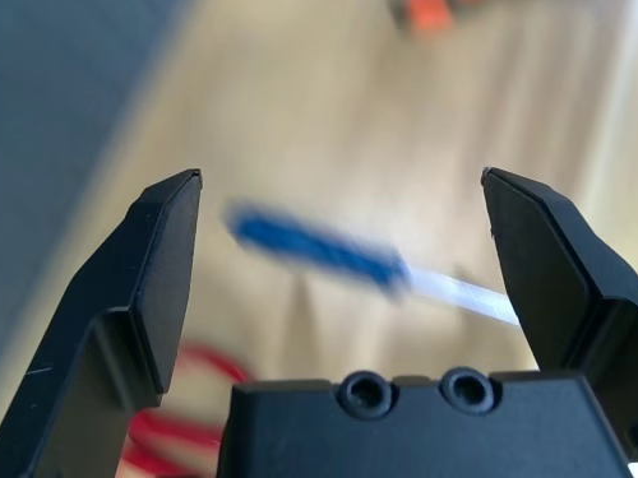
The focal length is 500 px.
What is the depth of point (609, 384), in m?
0.09
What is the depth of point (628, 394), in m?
0.08
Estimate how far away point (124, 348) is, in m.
0.08
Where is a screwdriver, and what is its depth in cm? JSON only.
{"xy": [318, 244], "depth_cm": 25.6}
